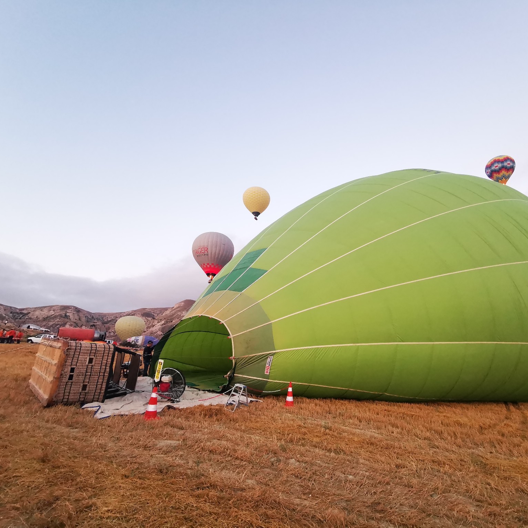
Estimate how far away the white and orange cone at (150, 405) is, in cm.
406.2
